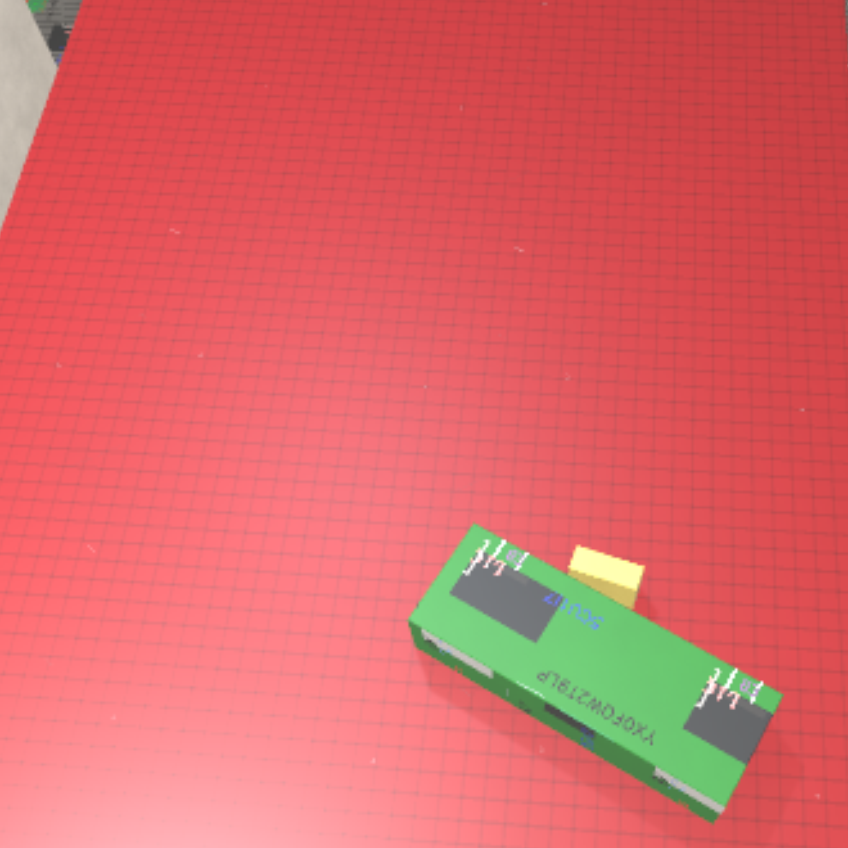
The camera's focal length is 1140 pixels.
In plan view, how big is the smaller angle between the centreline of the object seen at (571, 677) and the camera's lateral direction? 34 degrees
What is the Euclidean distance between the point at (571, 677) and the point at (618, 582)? 9 centimeters
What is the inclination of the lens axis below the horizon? 60 degrees
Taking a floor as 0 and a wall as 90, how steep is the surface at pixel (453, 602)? 0 degrees
